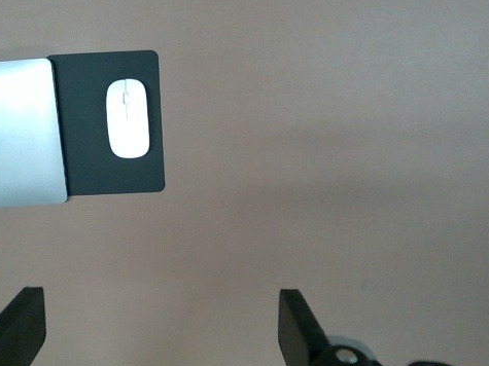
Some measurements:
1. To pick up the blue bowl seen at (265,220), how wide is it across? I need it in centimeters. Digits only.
Not in this picture
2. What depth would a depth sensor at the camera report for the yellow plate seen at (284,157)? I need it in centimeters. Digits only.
Not in frame
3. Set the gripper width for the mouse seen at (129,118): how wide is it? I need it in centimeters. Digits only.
5.8
